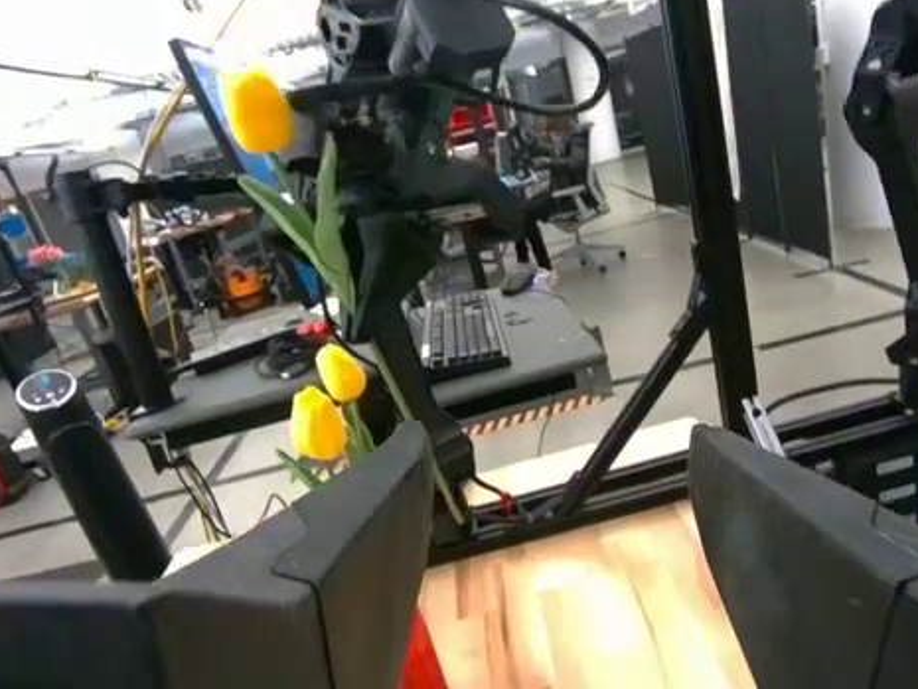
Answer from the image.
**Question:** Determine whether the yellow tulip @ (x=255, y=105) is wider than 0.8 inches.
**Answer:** yes

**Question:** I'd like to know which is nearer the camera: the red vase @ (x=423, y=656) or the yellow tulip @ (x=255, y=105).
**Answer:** the yellow tulip

